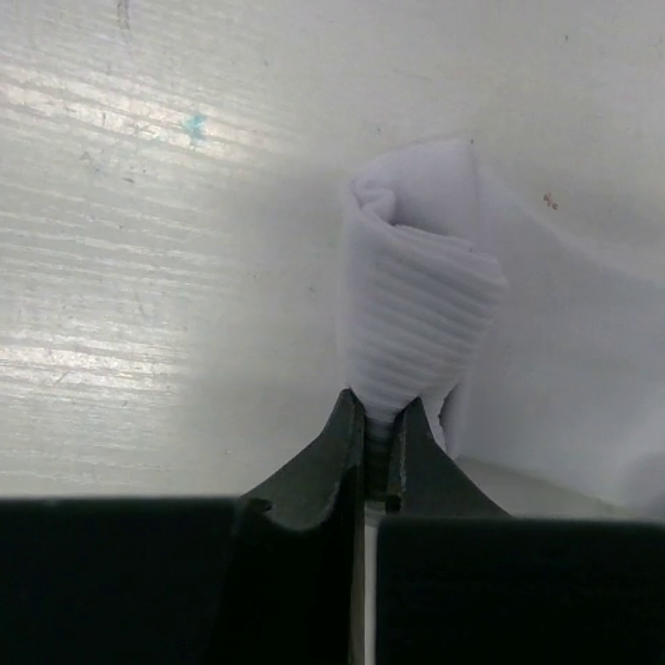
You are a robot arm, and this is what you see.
### Figure out the distance from the fingertips to the white ribbed fabric sock at pixel [641, 392]. (Unit: cm)
9.7

